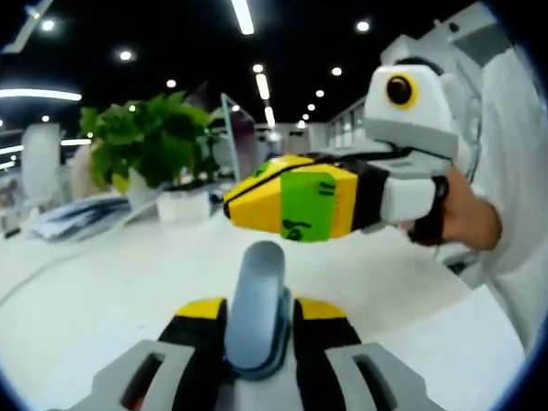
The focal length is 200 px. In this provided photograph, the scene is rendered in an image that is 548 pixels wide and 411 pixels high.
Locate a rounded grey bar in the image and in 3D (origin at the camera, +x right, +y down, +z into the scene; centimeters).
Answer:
[258, 276], at (-0.7, 3.1, 8.3)

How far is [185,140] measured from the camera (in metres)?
0.33

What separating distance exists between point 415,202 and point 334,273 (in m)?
0.12

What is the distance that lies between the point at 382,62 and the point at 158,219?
3.37 metres

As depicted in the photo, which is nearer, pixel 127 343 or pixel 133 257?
pixel 127 343

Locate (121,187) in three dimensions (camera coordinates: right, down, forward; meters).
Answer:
(-0.303, -0.038, 0.305)

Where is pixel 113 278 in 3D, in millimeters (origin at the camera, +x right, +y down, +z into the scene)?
(-163, 74, 140)

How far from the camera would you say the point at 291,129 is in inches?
232.38

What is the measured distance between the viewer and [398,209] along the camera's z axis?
0.07 metres

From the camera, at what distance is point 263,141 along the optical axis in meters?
5.71

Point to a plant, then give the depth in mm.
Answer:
(148, 142), 268 mm

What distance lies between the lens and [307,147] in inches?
232.86

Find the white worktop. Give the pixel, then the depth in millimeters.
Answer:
(111, 285), 129 millimeters

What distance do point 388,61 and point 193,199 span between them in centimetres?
316.8

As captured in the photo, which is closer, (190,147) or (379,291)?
(379,291)

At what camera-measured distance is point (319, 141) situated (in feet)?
19.35

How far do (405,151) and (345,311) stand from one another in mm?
119

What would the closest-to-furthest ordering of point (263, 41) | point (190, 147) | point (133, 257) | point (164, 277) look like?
1. point (164, 277)
2. point (133, 257)
3. point (190, 147)
4. point (263, 41)

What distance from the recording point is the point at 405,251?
194 millimetres

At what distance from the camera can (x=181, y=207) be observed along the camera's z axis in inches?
12.44
